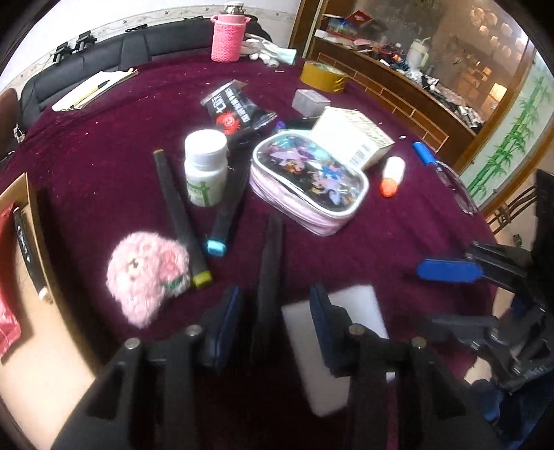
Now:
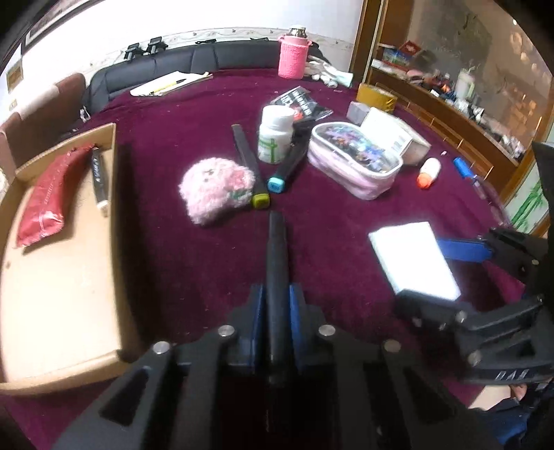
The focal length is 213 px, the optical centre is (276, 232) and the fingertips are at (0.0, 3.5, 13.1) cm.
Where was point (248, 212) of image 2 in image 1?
[192, 293]
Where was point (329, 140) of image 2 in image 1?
[276, 169]
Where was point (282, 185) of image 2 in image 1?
[223, 248]
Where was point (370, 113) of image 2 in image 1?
[324, 113]
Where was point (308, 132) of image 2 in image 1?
[248, 151]
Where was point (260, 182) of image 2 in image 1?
[197, 249]
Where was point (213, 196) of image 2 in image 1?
[147, 297]
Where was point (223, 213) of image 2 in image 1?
[163, 307]
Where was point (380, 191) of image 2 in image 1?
[342, 224]
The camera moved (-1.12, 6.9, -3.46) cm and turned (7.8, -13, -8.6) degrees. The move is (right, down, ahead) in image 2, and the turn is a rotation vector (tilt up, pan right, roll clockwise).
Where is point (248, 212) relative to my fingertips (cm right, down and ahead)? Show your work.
Match in image 1: (192, 293)
Lens distortion: small
Corrected for the turn = (192, 293) rotated by (-7.8, 13, 8.6) degrees = (232, 311)
Parallax in y = 311 - 212 = 99 px
Pixels from centre = 311 - 232 = 79 px
Depth = (focal length · move down - pixels from centre · move ahead) / parallax = (213 · 6.9 - 79 · (-3.46)) / 99 = (1469.7 - (-273.34)) / 99 = 1743.04 / 99 = 17.6 cm
Right of the camera = (x - centre x) · depth / focal length = (248 - 276) · 17.6 / 213 = -2.3 cm
Down from the camera = (y - centre y) · depth / focal length = (212 - 232) · 17.6 / 213 = -1.7 cm
From the fingertips = (right, down, depth) - fingertips = (-2.3, -1.7, 17.6) - (0.0, 3.5, 13.1) = (-2.3, -5.2, 4.5) cm
Would the fingertips close on that exact spot? no
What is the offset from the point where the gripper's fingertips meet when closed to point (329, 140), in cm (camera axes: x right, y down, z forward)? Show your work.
Match in image 1: (276, 169)
Lens distortion: too large to triangulate
Depth by eye ≈ 19.8 cm
Right of the camera ≈ 5.4 cm
Down from the camera ≈ -9.4 cm
From the fingertips = (right, down, depth) - fingertips = (5.4, -9.4, 19.8) - (0.0, 3.5, 13.1) = (5.4, -12.9, 6.7) cm
Would the fingertips close on that exact spot? no
